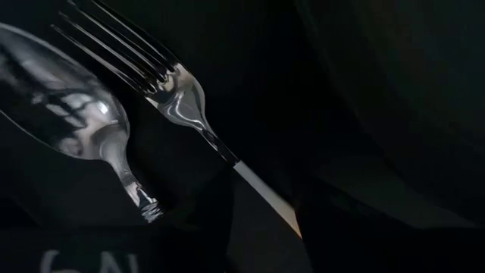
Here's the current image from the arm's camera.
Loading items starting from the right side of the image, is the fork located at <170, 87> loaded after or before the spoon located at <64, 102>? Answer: Before
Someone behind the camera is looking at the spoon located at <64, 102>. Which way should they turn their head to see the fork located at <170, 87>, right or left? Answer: Right
